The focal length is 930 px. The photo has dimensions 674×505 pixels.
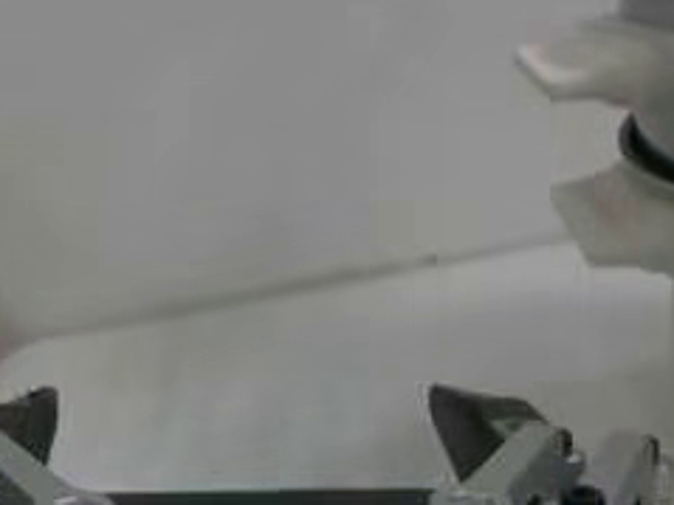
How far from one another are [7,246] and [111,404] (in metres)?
0.192

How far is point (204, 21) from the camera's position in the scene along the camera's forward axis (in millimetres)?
648

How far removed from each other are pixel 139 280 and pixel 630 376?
0.364m

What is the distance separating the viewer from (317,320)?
649 mm

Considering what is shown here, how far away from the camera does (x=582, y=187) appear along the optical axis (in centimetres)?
39.2

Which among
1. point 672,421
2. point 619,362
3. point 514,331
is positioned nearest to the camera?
point 672,421

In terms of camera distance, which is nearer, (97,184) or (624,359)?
(624,359)

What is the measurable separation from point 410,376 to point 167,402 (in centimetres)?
14.7

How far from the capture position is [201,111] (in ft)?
2.195

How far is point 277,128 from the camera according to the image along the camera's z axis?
0.676m

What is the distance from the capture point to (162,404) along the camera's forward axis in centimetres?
56.5

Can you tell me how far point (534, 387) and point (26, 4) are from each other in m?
0.428

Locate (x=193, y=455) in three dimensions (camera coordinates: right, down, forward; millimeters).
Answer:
(-79, 109, 504)

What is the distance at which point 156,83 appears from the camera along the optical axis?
66.0 centimetres

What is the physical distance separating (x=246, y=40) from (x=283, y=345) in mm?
217

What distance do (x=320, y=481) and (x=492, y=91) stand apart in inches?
13.04

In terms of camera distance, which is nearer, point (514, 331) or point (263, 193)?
point (514, 331)

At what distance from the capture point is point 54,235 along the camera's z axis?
69.3 cm

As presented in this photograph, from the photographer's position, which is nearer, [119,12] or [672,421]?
[672,421]

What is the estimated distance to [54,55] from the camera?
25.59 inches

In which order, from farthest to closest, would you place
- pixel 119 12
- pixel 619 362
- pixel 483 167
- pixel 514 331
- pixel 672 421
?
pixel 483 167 > pixel 119 12 > pixel 514 331 > pixel 619 362 > pixel 672 421

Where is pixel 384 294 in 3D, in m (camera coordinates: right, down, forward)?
(0.031, 0.029, 0.673)

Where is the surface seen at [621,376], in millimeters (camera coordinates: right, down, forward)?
(144, 63, 510)
